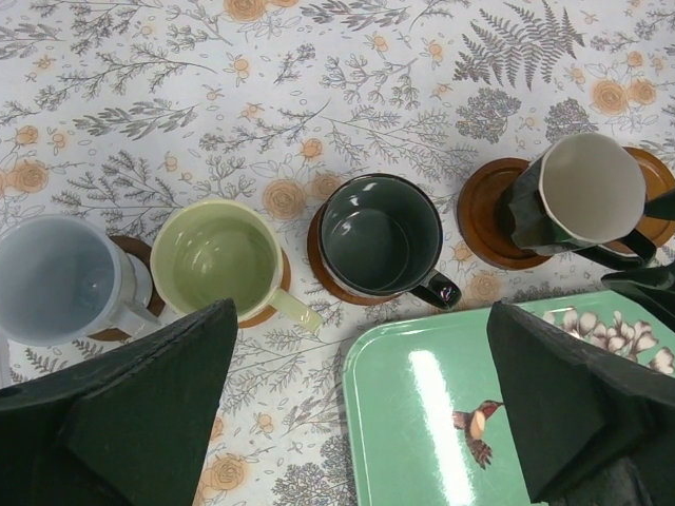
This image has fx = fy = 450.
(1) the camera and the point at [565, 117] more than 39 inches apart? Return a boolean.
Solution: false
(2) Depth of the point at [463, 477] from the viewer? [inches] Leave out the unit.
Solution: 15.3
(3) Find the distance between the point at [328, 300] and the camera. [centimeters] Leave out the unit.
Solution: 41.2
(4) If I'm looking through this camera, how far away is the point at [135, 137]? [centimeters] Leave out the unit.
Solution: 42.6
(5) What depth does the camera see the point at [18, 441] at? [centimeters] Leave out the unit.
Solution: 6.0
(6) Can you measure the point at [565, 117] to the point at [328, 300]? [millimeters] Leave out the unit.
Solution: 309
